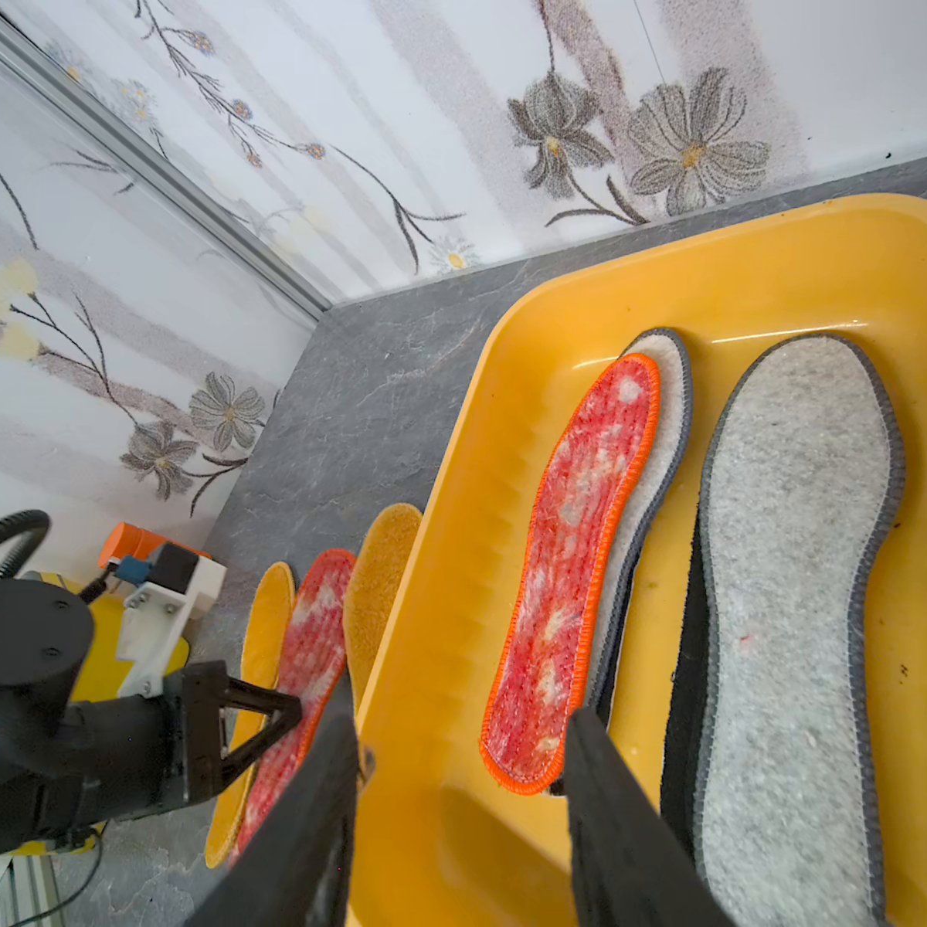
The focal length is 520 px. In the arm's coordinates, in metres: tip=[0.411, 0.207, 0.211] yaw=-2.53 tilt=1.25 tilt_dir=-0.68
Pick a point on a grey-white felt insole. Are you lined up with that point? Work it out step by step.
Grey-white felt insole: at (804, 468)
Where the gripper would land if lowered straight down: (740, 837)
Error right in the picture ≈ 0.072 m
Error up in the picture ≈ 0.132 m
Picture right, in the arm's axes = (cos(yaw), sin(yaw)) = (cos(-2.53), sin(-2.53)) = (-0.819, -0.574)
Picture up, in the arm's axes = (-sin(yaw), cos(yaw)) = (0.574, -0.819)
Move = error right × picture right + error up × picture up = 0.072 × (-0.819, -0.574) + 0.132 × (0.574, -0.819) = (0.017, -0.149) m
New position = tip + move = (0.411, 0.207) + (0.017, -0.149) = (0.428, 0.058) m
Length of the move = √(0.017² + (-0.149)²) = 0.150 m
Lined up (within 0.02 m)? 0.150 ≥ 0.02, so no
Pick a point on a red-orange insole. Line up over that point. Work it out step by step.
Red-orange insole: at (592, 471)
Where the gripper would land if lowered straight down: (740, 837)
Error right in the picture ≈ -0.027 m
Error up in the picture ≈ 0.169 m
Picture right, in the arm's axes = (cos(yaw), sin(yaw)) = (cos(-2.53), sin(-2.53)) = (-0.819, -0.574)
Picture up, in the arm's axes = (-sin(yaw), cos(yaw)) = (0.574, -0.819)
Move = error right × picture right + error up × picture up = -0.027 × (-0.819, -0.574) + 0.169 × (0.574, -0.819) = (0.119, -0.123) m
New position = tip + move = (0.411, 0.207) + (0.119, -0.123) = (0.530, 0.084) m
Length of the move = √(0.119² + (-0.123)²) = 0.171 m
Lined up to begin with (within 0.02 m)? 0.171 ≥ 0.02, so no
